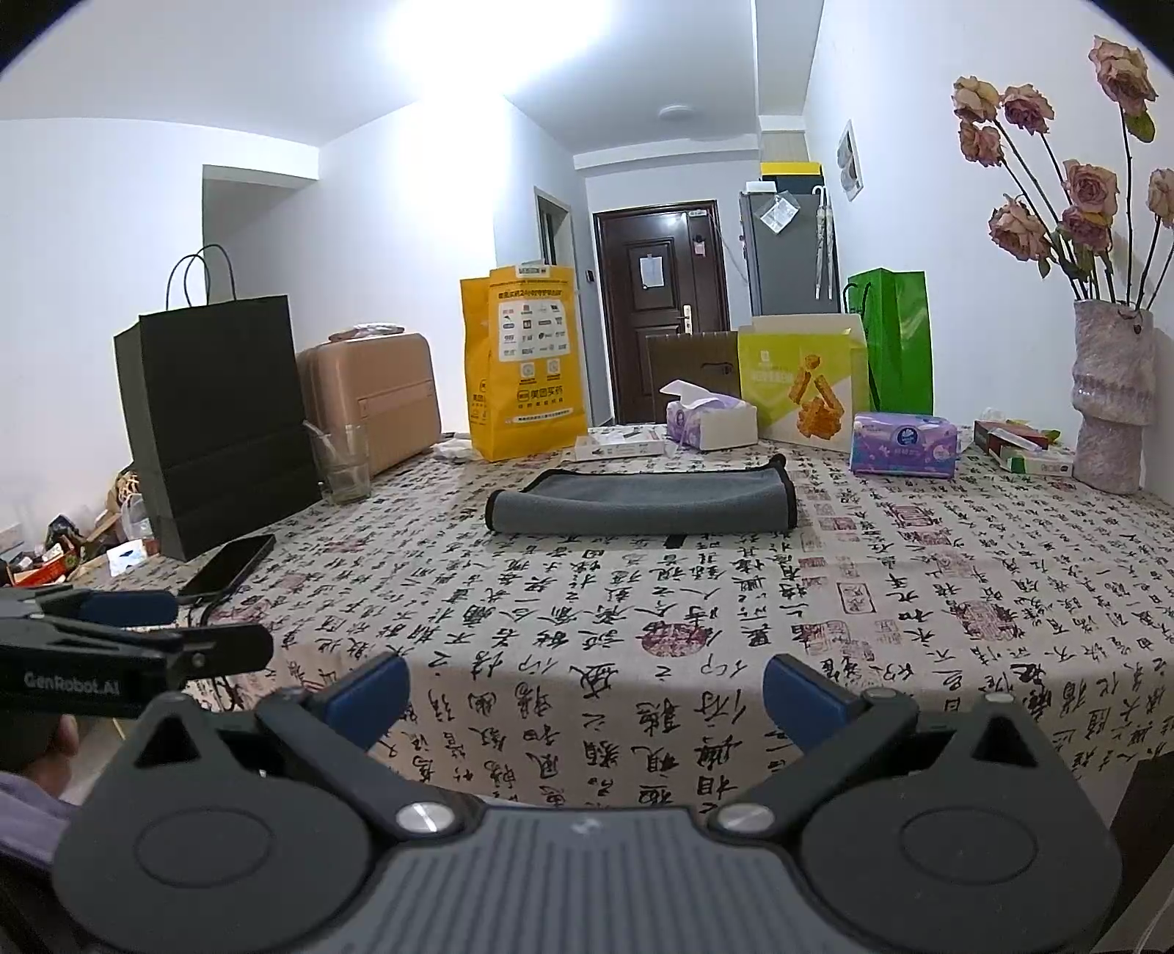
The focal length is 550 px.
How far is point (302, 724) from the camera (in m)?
0.072
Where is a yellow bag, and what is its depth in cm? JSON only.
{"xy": [523, 382], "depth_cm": 82.8}
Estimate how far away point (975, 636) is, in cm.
27.4
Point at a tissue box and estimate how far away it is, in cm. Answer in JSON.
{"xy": [910, 445], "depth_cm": 56.5}
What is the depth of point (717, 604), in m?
0.364
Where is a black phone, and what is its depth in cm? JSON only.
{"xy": [226, 571], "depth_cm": 49.5}
